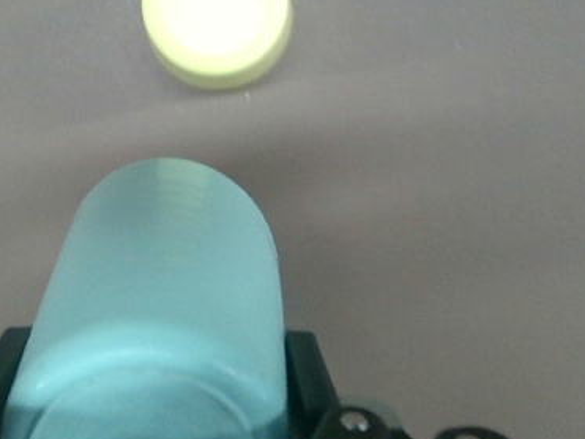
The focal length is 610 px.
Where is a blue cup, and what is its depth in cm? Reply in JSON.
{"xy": [149, 395], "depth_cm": 11.2}
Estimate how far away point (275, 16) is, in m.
0.23
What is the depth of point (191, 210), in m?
0.16
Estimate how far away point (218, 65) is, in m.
0.24
